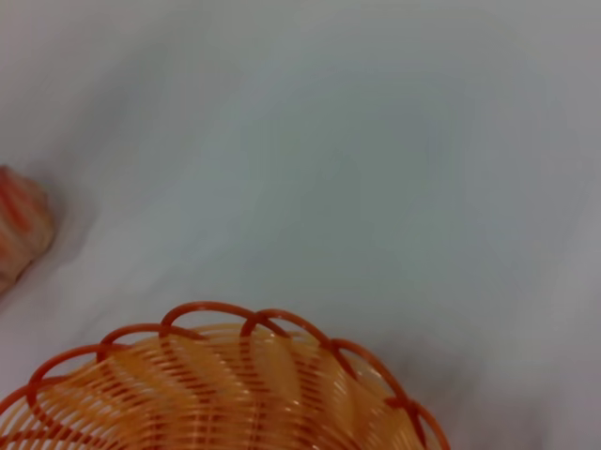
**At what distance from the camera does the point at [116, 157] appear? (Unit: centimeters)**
34.0

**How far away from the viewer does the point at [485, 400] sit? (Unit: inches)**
8.4

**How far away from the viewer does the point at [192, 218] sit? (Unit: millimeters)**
300

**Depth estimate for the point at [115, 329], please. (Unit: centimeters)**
28.2

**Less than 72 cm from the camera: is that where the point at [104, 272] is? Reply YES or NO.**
YES

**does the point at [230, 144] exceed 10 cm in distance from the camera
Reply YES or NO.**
YES

